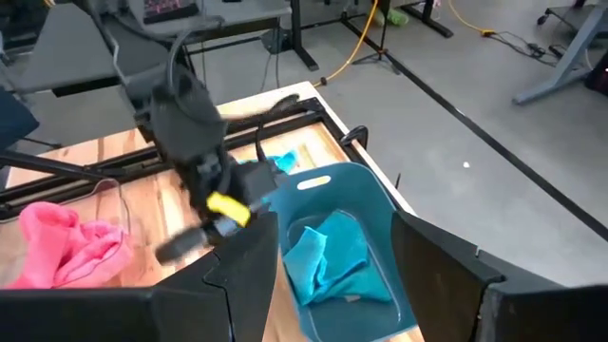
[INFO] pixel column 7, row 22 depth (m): 2.659
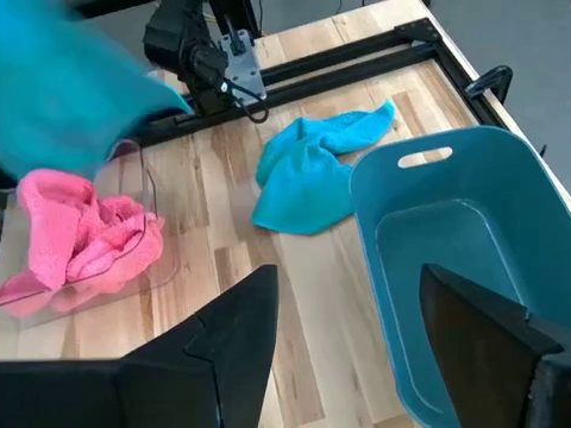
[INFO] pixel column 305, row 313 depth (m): 0.452
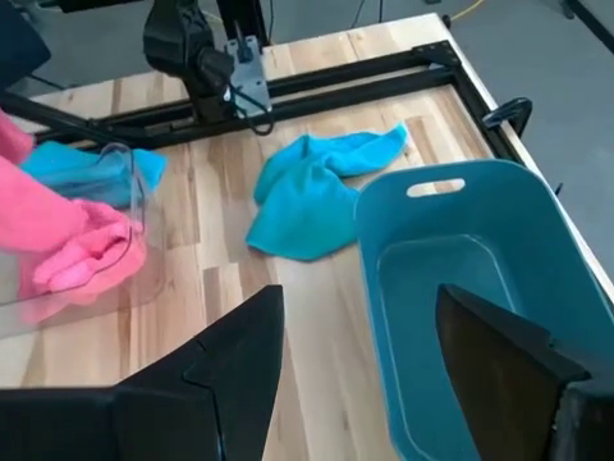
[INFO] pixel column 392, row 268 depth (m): 0.482
